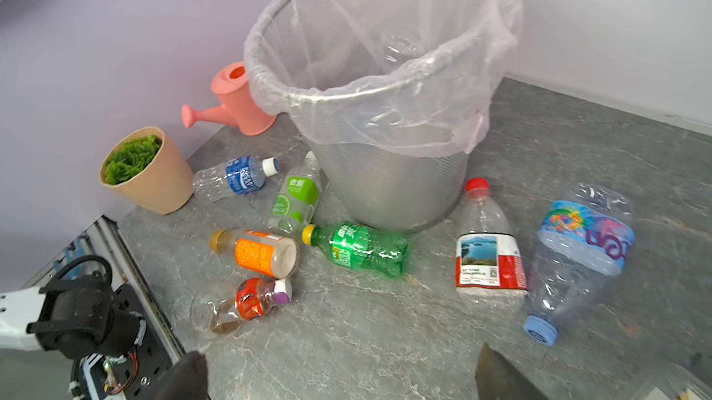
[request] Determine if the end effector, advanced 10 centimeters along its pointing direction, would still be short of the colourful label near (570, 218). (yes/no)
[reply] yes
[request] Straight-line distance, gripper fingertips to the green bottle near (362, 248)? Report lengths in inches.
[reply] I'd put it at 13.5 inches.
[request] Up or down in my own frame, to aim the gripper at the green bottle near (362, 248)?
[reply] In the gripper frame, the vertical direction toward the green bottle near (362, 248) is down.
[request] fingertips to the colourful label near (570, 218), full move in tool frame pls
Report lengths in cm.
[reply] The gripper should go 28.2 centimeters to the right, 11.5 centimeters down and 27.4 centimeters forward.
